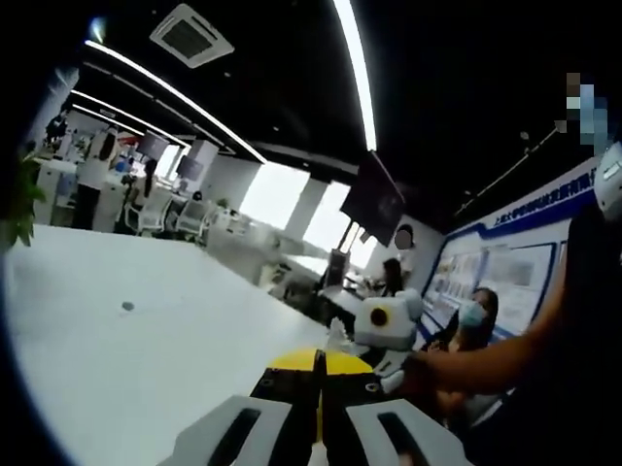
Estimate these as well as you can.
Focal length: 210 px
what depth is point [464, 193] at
2.99 meters

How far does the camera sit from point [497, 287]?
1.49 meters

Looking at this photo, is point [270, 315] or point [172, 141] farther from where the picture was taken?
point [172, 141]

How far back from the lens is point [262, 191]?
5.31 meters

